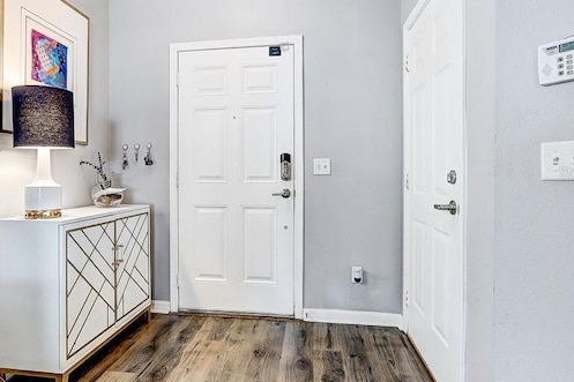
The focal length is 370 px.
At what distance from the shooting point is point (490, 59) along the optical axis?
49.6 inches

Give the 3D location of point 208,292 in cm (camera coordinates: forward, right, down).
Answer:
(268, -58, 74)

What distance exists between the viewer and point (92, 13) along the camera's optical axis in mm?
2428

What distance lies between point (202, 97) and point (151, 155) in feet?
1.88

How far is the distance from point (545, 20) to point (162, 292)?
2.65 m

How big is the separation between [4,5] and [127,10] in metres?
1.08

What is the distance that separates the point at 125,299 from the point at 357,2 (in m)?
2.45

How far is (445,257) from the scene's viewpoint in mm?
1768

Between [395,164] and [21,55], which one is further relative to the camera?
[395,164]

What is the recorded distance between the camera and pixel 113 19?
2.62 metres

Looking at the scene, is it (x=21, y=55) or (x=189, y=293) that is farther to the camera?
(x=189, y=293)

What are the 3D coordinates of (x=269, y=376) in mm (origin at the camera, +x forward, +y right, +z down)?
(1904, -94, 937)

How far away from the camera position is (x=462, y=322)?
1.53m

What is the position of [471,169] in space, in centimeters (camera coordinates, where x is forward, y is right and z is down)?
(143, 69, -9)

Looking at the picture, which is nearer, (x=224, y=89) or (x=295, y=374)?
(x=295, y=374)

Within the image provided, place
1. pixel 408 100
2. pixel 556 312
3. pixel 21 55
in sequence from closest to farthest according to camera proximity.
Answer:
pixel 556 312 → pixel 21 55 → pixel 408 100

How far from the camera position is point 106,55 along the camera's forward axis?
8.56 ft

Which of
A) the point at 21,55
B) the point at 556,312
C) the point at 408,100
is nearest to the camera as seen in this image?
the point at 556,312

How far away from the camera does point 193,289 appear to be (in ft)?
8.82

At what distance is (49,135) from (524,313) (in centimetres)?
200

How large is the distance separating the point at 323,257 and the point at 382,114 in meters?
1.06

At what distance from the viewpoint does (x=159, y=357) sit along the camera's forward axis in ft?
6.77

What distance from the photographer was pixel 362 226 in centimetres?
257
